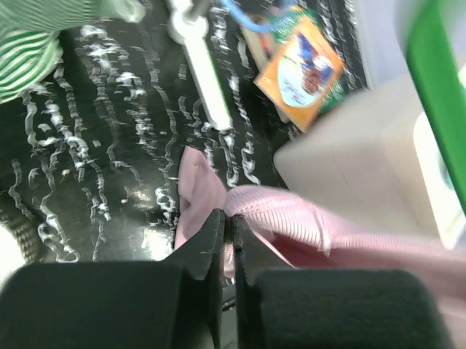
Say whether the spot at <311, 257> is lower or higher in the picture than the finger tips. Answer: lower
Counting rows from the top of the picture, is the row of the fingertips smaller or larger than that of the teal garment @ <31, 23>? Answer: larger
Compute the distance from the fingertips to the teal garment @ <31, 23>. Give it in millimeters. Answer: 331 millimeters
